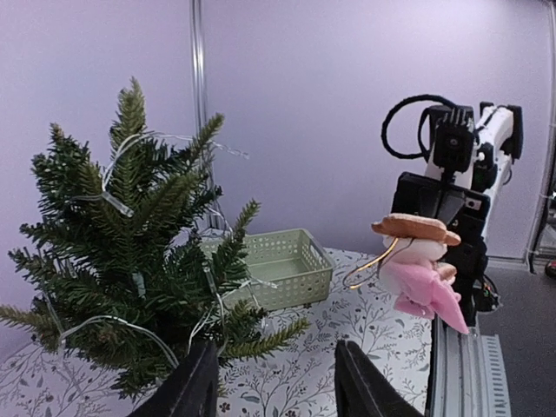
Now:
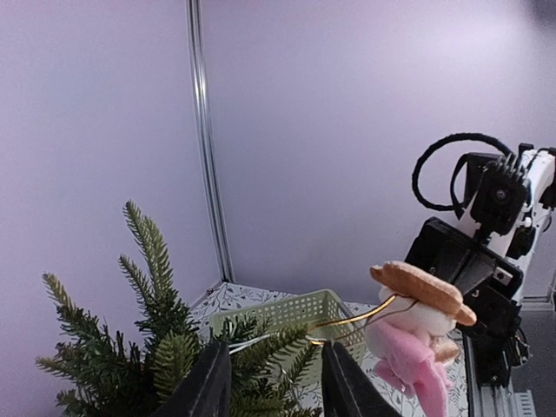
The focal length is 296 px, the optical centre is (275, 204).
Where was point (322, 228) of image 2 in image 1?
[302, 176]
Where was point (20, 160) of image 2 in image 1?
[34, 91]
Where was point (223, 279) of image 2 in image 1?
[209, 226]
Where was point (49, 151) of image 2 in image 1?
[60, 87]
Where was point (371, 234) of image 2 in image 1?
[347, 182]
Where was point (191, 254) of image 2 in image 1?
hidden
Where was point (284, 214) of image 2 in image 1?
[267, 162]
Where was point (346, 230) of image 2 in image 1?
[323, 178]
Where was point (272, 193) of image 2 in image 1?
[257, 142]
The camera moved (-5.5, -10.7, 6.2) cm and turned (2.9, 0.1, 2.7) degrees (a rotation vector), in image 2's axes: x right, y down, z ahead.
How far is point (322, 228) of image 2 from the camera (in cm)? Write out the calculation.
Match in image 1: (302, 176)
Lens distortion: small
With the camera's turn undone = (302, 176) rotated by (-2.9, -0.1, -2.7) degrees = (300, 190)
Disparity in y = 190 - 228 = -38 px
Pixels from centre = 190 - 204 = -14 px
Depth = (focal length · move down - pixels from centre · move ahead) / disparity = (296 · (-10.7) - (-14) · 6.2) / (-38) = (-3167.2 - (-86.8)) / (-38) = -3080.4 / (-38) = 81.1 cm
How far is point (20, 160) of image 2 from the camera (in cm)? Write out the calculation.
Match in image 1: (34, 91)
Lens distortion: too large to triangulate
Depth by eye ≈ 38.5 cm
